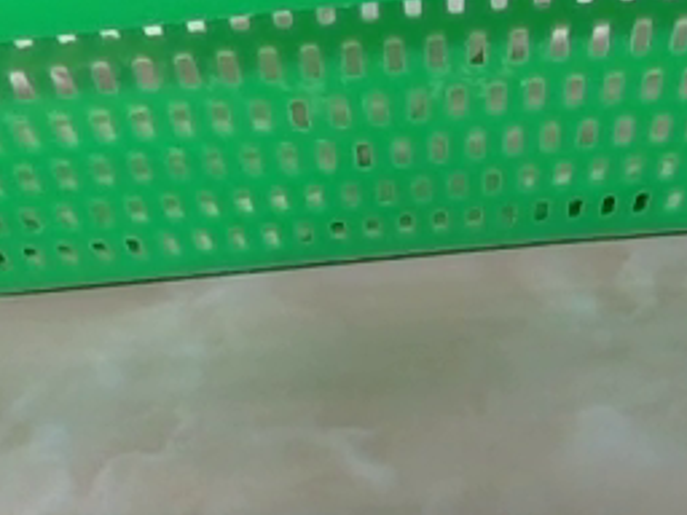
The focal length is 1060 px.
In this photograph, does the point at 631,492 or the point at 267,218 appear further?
the point at 267,218

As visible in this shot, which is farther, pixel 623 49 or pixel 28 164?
pixel 28 164

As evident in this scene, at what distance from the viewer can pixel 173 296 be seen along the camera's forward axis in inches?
9.68

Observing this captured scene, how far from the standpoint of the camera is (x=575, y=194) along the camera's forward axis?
222mm

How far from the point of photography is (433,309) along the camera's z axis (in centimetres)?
23.5

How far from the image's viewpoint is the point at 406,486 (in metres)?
0.202

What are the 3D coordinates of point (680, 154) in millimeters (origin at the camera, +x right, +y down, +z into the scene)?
(68, -21, 211)

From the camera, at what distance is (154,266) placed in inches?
9.34

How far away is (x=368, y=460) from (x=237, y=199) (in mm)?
59

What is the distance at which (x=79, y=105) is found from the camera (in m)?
0.191

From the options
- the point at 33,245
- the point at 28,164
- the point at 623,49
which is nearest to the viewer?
the point at 623,49

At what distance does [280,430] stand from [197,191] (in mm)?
51

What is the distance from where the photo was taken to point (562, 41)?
182 millimetres

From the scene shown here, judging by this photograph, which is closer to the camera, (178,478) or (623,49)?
(623,49)

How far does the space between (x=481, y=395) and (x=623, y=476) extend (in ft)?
0.111

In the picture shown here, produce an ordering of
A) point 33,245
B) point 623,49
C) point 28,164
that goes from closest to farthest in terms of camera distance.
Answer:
point 623,49 → point 28,164 → point 33,245

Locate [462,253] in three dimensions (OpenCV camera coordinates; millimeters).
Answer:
(28, -1, 247)

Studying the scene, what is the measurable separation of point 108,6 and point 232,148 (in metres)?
0.050

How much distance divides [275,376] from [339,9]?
0.085 meters

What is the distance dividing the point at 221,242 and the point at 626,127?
0.088m

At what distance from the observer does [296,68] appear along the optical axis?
0.612 ft

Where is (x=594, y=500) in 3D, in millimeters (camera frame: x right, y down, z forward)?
(48, 46, 195)

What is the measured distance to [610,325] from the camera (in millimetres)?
226
